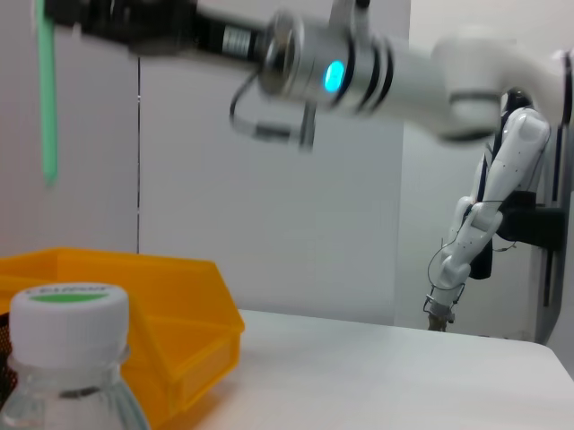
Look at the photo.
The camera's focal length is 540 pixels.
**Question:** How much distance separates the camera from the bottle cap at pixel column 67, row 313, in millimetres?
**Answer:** Somewhere near 145 mm.

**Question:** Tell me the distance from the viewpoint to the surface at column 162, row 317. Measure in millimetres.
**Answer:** The camera is 532 mm from the surface at column 162, row 317.

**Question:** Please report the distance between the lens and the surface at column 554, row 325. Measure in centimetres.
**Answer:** Close to 173.2 cm.

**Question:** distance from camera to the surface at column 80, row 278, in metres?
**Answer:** It's about 0.558 m away.

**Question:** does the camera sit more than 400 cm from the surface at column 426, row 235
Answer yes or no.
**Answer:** no

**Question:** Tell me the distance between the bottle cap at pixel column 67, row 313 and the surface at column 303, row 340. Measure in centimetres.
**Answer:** It's about 54.0 cm.

